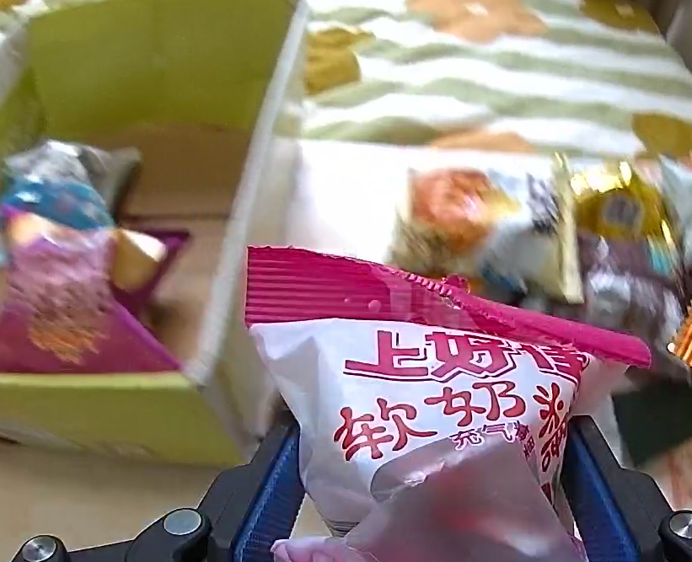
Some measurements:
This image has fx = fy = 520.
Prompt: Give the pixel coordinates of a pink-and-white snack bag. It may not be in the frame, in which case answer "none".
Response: (437, 383)

